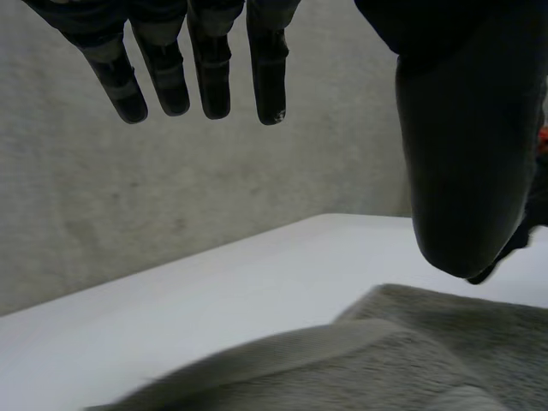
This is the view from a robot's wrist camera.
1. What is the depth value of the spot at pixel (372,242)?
The spot at pixel (372,242) sits about 60.9 centimeters away.
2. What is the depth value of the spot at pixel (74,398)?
The spot at pixel (74,398) sits about 28.3 centimeters away.
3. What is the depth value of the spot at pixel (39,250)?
The spot at pixel (39,250) sits about 54.2 centimeters away.
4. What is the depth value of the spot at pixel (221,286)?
The spot at pixel (221,286) sits about 50.2 centimeters away.
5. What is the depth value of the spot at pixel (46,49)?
The spot at pixel (46,49) sits about 53.9 centimeters away.
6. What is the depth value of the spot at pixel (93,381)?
The spot at pixel (93,381) sits about 30.5 centimeters away.
